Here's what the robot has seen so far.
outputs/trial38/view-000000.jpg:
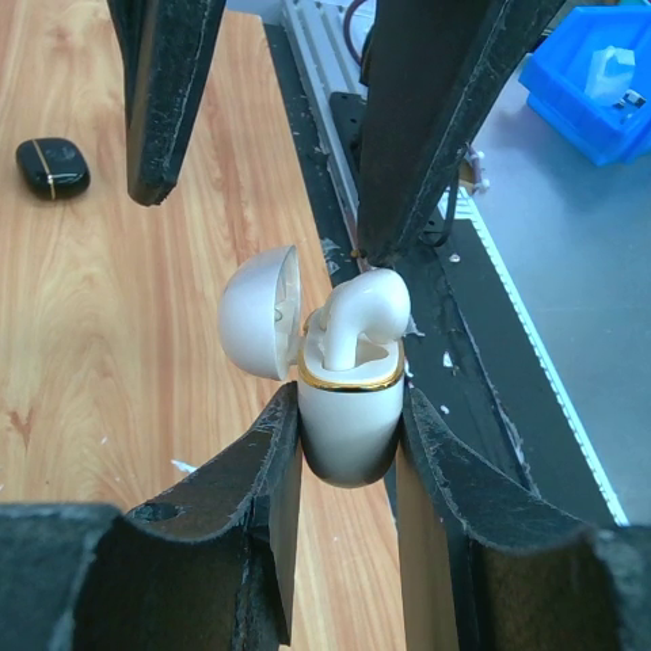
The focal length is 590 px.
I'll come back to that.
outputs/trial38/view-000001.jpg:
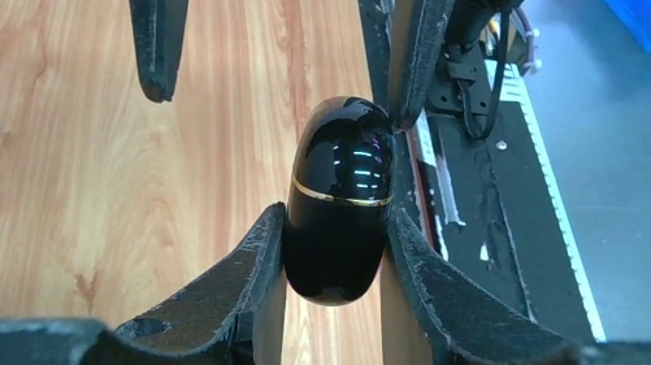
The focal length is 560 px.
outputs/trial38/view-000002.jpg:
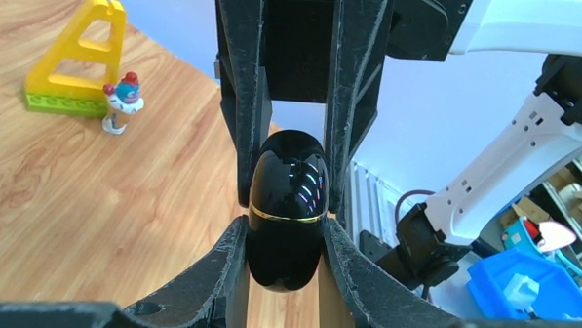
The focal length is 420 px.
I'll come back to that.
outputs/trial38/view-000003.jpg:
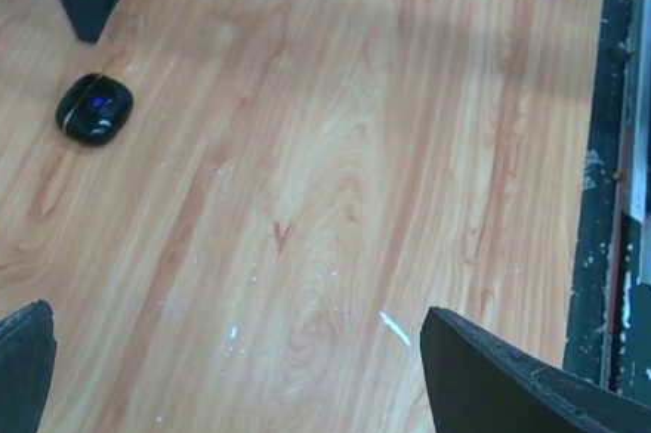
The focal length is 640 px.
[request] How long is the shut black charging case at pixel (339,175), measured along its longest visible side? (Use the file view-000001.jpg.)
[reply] 4.5 cm.
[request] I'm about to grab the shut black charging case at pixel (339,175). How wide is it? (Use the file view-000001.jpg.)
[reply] 2.0 cm.
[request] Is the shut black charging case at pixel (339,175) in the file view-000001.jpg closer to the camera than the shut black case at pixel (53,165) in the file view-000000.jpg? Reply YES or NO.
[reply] YES.
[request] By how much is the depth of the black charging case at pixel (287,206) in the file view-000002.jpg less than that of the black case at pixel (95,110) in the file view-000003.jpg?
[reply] 33.1 cm.
